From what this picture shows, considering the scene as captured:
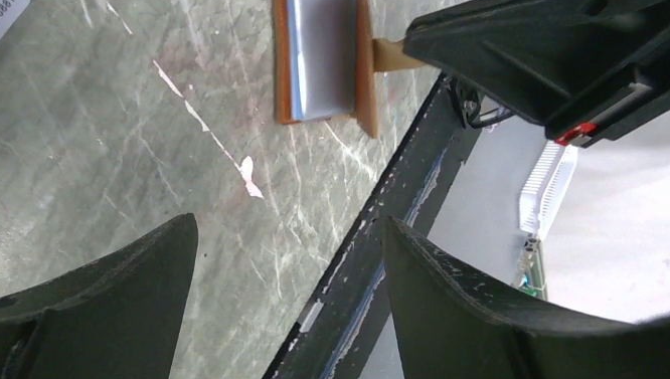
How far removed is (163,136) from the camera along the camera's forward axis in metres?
0.229

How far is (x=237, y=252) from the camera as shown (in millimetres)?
286

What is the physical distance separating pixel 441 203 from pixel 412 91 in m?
0.149

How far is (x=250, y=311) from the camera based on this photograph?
30.4cm

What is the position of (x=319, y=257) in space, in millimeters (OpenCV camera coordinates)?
(-13, 56, 358)

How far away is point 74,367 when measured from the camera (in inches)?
2.73

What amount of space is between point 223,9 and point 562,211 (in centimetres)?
154.9

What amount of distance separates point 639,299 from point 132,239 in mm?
2076

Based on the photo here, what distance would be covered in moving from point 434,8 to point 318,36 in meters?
0.193

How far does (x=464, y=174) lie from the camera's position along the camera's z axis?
1.857 feet

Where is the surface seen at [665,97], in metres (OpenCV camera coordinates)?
(0.133, -0.037, 0.181)

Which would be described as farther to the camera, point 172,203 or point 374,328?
point 374,328

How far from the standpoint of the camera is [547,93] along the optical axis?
21.7 centimetres

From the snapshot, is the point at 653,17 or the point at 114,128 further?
the point at 114,128

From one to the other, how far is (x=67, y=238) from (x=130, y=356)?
13.6cm

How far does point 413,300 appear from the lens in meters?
0.109

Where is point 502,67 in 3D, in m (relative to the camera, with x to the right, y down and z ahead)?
(0.082, -0.060, 0.215)

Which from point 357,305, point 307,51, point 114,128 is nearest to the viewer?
point 114,128

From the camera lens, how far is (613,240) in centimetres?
154.4

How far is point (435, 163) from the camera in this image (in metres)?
0.494

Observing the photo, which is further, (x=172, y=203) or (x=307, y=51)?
(x=307, y=51)

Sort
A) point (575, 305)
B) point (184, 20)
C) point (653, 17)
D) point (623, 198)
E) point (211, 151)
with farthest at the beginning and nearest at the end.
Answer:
point (575, 305) → point (623, 198) → point (211, 151) → point (184, 20) → point (653, 17)

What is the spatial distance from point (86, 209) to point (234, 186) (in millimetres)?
92
